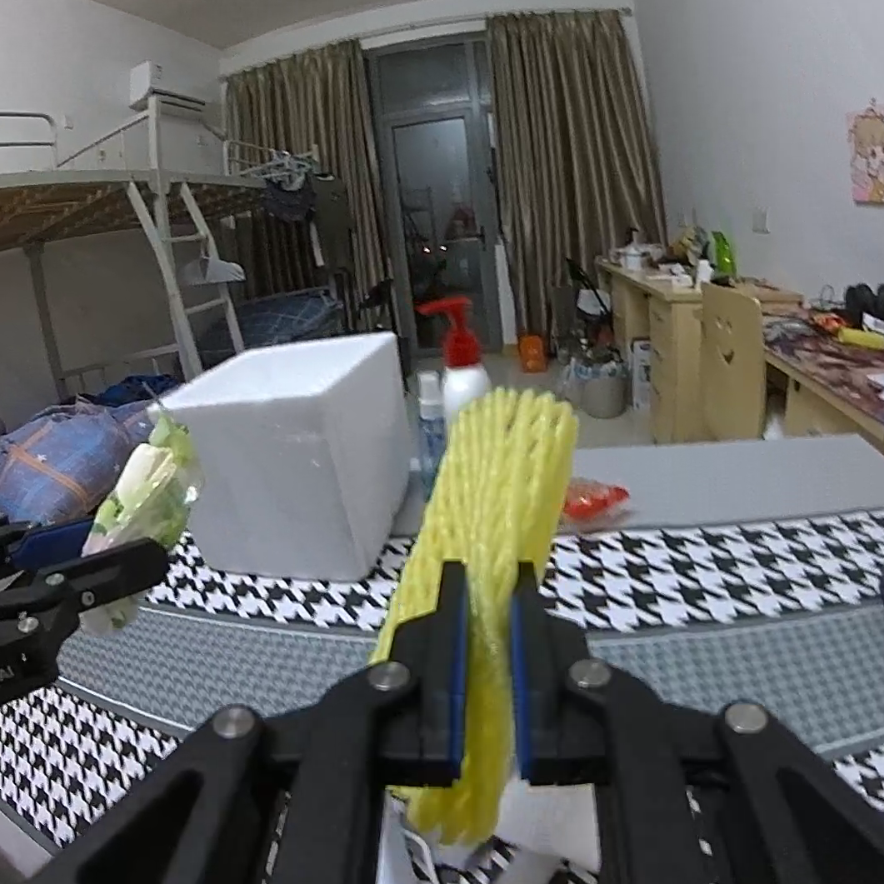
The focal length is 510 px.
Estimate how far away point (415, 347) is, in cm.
410.8
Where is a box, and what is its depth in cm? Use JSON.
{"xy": [635, 375], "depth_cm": 259.0}
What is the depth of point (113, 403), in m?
1.729
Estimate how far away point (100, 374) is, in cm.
215.3
